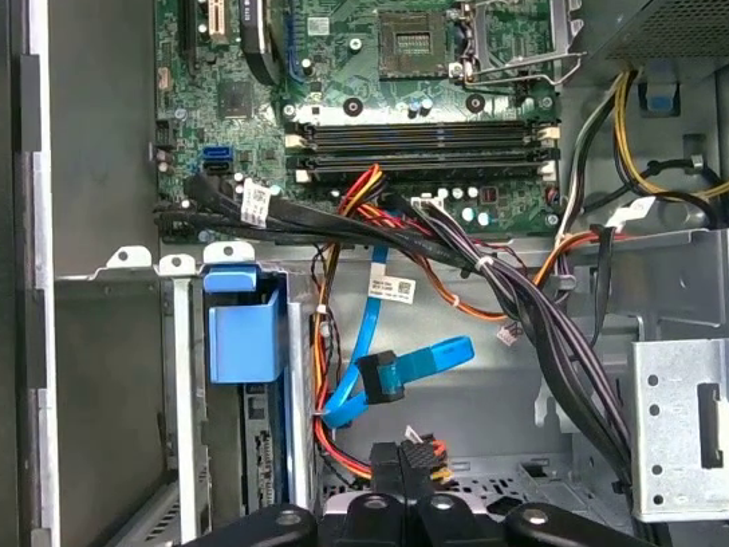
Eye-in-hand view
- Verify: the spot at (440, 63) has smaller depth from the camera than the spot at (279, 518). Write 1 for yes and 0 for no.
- 0
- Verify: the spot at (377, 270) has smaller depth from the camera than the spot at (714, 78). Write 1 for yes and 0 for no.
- 1
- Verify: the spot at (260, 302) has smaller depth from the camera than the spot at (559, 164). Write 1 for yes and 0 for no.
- 1
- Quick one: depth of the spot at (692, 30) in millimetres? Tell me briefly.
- Roughly 261 mm.
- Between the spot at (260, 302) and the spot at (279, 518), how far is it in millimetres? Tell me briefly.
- Around 97 mm.
